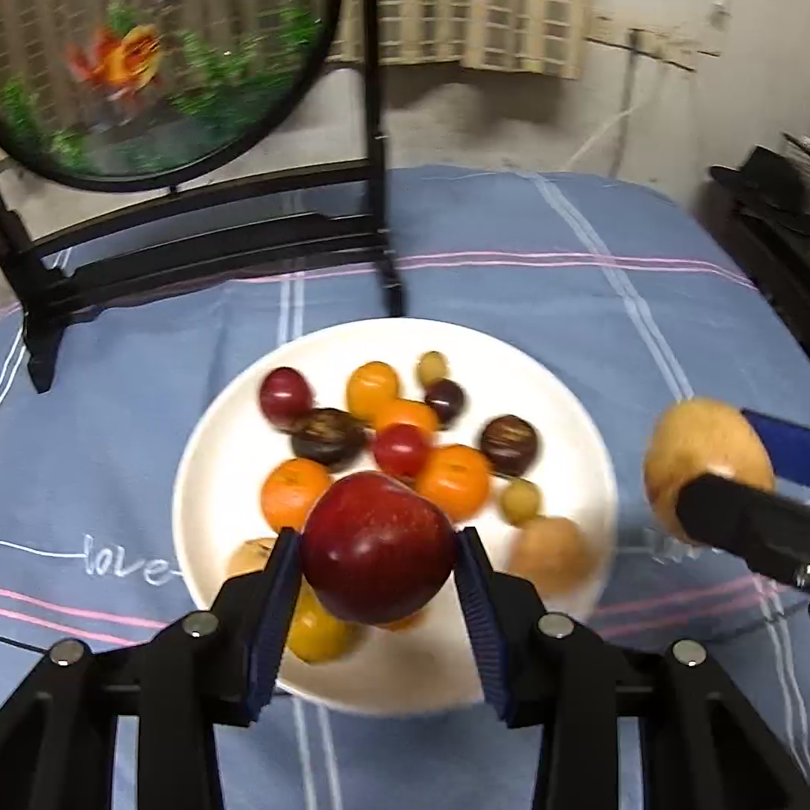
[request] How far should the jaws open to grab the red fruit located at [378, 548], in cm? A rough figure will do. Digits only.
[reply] 4
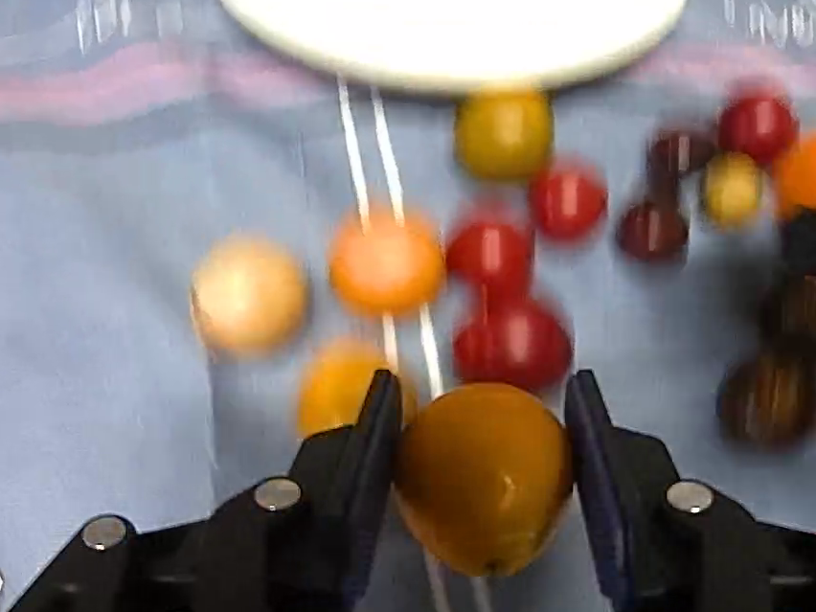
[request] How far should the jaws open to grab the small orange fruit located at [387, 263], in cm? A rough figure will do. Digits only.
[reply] 4
